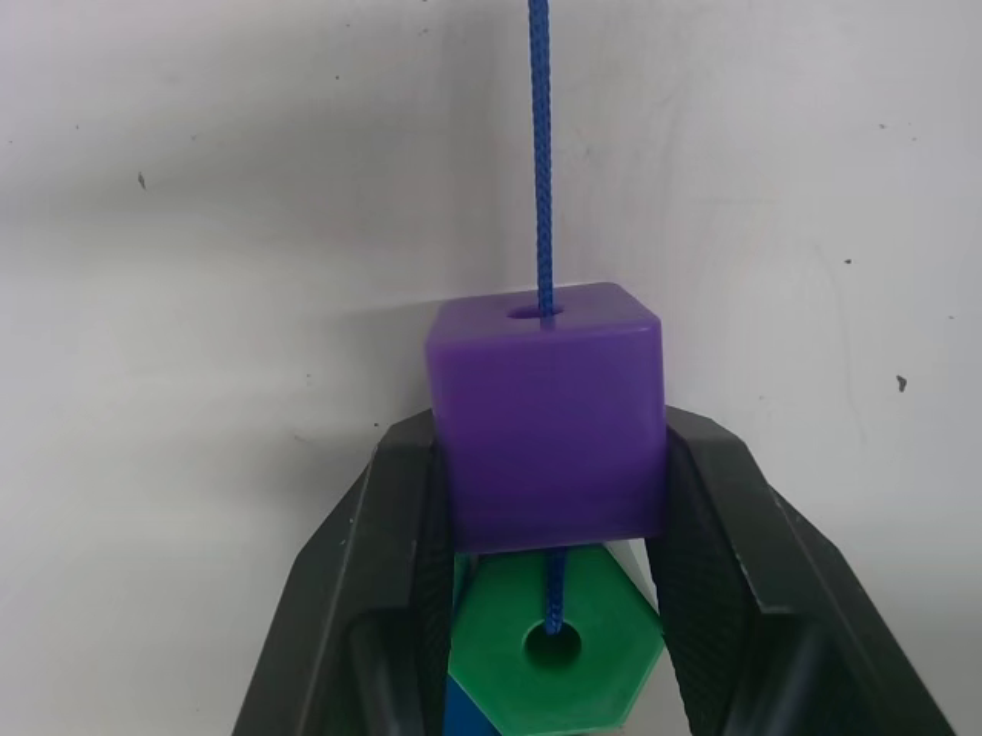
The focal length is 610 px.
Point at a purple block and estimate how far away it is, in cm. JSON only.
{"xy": [547, 405], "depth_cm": 7.4}
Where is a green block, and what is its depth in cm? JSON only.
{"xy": [574, 681], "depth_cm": 9.1}
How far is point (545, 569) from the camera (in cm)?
9.0
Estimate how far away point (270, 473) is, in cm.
10.5
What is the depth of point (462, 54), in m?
0.084
